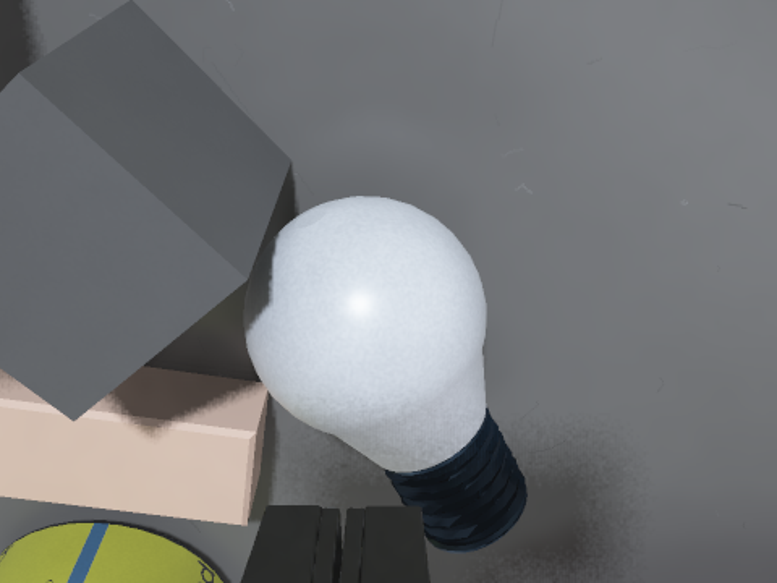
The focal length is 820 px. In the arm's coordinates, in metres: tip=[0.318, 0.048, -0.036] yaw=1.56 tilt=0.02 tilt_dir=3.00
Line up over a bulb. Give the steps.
Bulb: pixel (389, 358)
Spot straight below the gripper: (358, 412)
Error right in the picture ≈ 0.006 m
Error up in the picture ≈ 0.010 m
Picture right, in the arm's axes = (cos(yaw), sin(yaw)) = (cos(1.56), sin(1.56)) = (0.011, 1.000)
Picture up, in the arm's axes = (-sin(yaw), cos(yaw)) = (-1.000, 0.011)
Move = error right × picture right + error up × picture up = 0.006 × (0.011, 1.000) + 0.010 × (-1.000, 0.011) = (-0.010, 0.006) m
New position = tip + move = (0.318, 0.048) + (-0.010, 0.006) = (0.308, 0.054) m
Length of the move = √((-0.010)² + 0.006²) = 0.012 m
Lined up to begin with (within 0.02 m)? 0.012 < 0.02, so yes
